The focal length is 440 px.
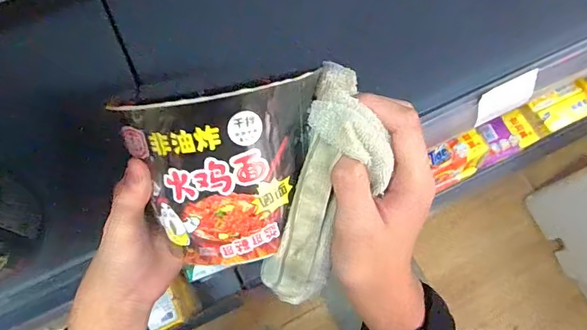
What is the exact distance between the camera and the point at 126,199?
0.837ft

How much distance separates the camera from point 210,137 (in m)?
0.23

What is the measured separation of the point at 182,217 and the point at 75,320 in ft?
0.41

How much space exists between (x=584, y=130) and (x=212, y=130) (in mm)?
863

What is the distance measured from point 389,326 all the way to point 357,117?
13.4cm

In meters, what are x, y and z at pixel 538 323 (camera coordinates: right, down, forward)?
(0.466, 0.303, 0.837)

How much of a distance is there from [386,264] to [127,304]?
0.18m

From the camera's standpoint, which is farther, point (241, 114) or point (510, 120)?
point (510, 120)

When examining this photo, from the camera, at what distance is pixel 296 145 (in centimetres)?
25.8

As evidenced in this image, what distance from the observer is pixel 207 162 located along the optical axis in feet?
0.76

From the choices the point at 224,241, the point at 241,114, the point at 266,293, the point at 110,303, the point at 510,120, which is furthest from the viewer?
the point at 266,293

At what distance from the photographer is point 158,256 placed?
31.0 centimetres

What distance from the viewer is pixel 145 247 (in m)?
0.29

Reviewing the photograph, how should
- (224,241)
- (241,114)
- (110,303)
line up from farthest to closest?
(110,303), (224,241), (241,114)

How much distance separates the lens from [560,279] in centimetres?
86.0

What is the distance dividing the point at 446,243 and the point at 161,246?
0.67 metres

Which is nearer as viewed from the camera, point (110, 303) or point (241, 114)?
point (241, 114)

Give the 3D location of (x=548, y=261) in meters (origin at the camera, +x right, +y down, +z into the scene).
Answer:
(0.501, 0.189, 0.865)

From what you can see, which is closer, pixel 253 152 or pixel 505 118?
pixel 253 152

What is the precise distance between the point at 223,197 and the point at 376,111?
0.327 ft

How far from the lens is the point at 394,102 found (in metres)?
0.25

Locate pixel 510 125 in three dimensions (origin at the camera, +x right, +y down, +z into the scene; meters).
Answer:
(0.358, -0.065, 0.726)

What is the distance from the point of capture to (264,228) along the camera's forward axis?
0.26 m
